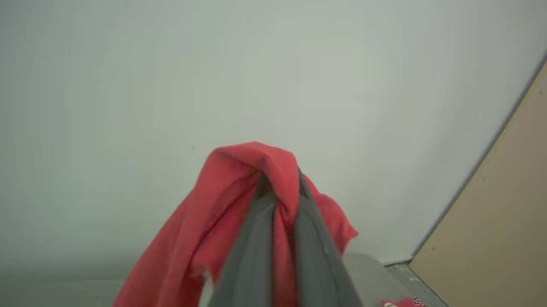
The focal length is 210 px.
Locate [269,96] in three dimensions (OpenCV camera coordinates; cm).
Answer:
(-1.1, -17.5, 55.0)

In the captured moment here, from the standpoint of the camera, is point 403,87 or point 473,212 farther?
point 473,212

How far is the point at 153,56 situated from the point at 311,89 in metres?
0.40

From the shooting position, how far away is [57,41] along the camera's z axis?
0.35m

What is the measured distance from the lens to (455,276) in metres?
1.09

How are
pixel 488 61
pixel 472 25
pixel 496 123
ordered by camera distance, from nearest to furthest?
pixel 472 25
pixel 488 61
pixel 496 123

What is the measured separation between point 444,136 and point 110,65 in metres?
1.23

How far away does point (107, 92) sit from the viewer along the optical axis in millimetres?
416

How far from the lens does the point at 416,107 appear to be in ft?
2.54

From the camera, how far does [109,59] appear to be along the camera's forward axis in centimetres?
39.5

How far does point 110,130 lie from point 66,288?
1.024ft

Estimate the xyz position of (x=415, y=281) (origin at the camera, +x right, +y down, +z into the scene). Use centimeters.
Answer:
(84.3, 71.5, 118.0)

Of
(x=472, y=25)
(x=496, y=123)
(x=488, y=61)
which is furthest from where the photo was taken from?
(x=496, y=123)

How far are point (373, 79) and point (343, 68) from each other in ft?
0.42

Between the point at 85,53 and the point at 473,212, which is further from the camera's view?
the point at 473,212

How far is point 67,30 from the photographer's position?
0.35 meters

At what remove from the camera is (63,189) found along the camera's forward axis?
0.45m

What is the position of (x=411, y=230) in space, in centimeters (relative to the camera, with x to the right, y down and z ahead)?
(80.2, 40.1, 116.8)

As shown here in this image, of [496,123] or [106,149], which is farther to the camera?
[496,123]

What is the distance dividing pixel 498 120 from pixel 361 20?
1098 millimetres

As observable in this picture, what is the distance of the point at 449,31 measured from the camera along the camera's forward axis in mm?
674

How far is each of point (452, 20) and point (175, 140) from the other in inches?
37.97

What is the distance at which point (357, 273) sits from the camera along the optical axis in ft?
2.02
